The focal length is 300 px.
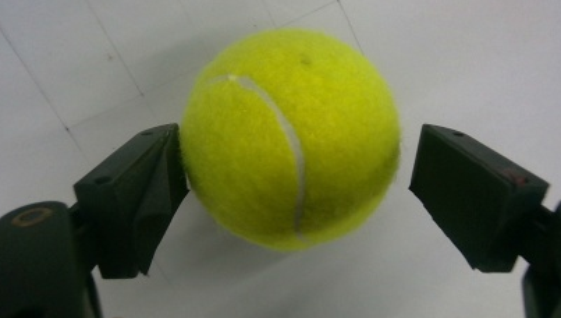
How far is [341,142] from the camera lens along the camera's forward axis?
0.07m

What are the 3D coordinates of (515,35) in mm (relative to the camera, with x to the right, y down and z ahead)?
(118, -62, 149)

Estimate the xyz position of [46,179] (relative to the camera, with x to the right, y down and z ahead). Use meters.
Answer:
(-0.088, 0.008, 0.113)

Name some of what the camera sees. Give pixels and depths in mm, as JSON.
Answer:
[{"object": "ball", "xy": [290, 137], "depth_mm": 65}]

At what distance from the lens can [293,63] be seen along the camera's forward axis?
0.229 ft

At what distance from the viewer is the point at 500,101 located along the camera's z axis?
151 mm

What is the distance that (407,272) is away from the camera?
0.15 m

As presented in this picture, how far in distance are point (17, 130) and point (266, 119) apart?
0.338 feet

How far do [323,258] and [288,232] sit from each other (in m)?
0.08

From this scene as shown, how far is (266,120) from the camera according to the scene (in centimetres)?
6.6

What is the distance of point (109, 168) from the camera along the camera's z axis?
6.9 centimetres

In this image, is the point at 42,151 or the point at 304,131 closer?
the point at 304,131

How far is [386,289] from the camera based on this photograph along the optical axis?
147 millimetres

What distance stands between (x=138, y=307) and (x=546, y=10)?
0.24 meters

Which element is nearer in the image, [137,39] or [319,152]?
[319,152]

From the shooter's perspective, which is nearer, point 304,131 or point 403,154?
point 304,131

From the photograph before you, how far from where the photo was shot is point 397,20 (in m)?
0.14

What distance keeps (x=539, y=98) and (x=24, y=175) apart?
238 millimetres
